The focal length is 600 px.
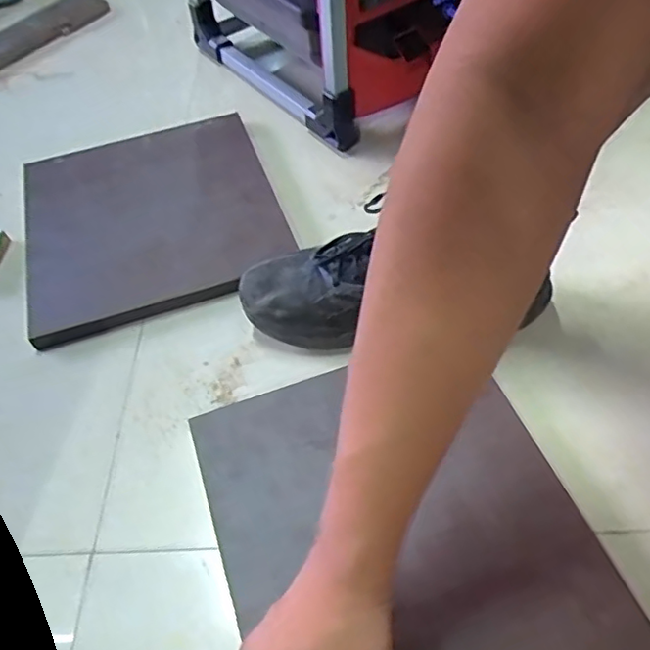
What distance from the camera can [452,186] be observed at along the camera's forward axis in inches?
9.95

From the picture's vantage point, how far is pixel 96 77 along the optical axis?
3.280ft

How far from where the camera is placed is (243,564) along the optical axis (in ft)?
1.450

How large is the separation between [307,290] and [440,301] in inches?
10.68

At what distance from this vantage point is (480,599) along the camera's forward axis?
0.411m

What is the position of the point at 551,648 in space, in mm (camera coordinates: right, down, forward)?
(149, 213, 393)

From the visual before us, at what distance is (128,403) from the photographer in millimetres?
549

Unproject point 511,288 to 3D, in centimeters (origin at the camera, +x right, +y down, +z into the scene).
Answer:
(8.7, -1.7, 27.8)

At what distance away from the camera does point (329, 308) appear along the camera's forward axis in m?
0.537

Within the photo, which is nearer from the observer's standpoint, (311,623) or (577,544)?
(311,623)

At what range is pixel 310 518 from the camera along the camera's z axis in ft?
1.502

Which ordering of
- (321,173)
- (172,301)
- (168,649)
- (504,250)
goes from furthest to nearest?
(321,173) > (172,301) > (168,649) > (504,250)

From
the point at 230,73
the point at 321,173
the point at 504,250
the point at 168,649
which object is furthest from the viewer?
the point at 230,73

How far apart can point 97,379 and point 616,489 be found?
46.3 centimetres

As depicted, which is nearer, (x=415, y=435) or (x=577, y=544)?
(x=415, y=435)

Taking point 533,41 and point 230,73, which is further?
point 230,73

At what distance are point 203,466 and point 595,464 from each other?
318 mm

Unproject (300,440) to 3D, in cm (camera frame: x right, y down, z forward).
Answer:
(-2.1, 9.5, 49.4)

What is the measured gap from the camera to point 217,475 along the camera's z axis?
477 mm

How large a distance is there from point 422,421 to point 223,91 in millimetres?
744

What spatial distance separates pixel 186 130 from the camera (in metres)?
0.779

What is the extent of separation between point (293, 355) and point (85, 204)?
0.322 m

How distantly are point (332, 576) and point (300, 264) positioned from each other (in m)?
0.308
